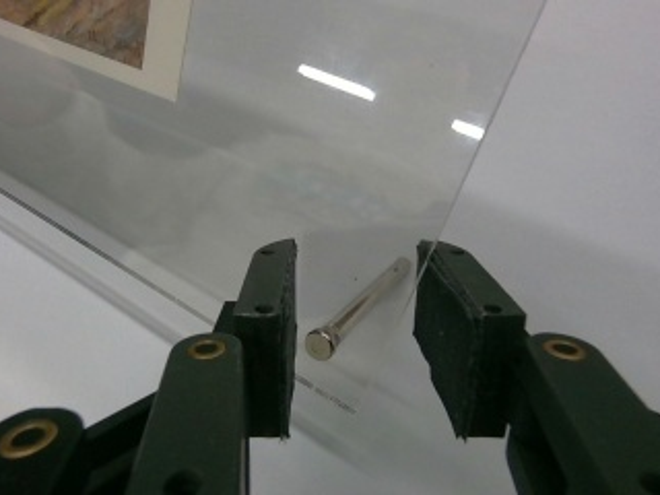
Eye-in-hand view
Is the spot at (590, 194) or is the spot at (155, 291) the farther one from the camera? Reply in plain English.
Answer:
Farther: the spot at (590, 194)
camera distance: the spot at (549, 21) less than the spot at (254, 199)? (Y/N)
Answer:
N
For this image, determine the depth of the spot at (388, 388). Answer in metres. Round it. Reply in plain English.
Answer:
Roughly 0.14 metres from the viewpoint.
Depth of the spot at (638, 347) from the viewer (metres)? Round it. Reply in plain English.
Answer:
0.15 metres or so.
How far away does the spot at (182, 133) sit from the point where this was shot (metres)? Round it. Reply in plain English.
Answer:
It's about 0.21 metres away.
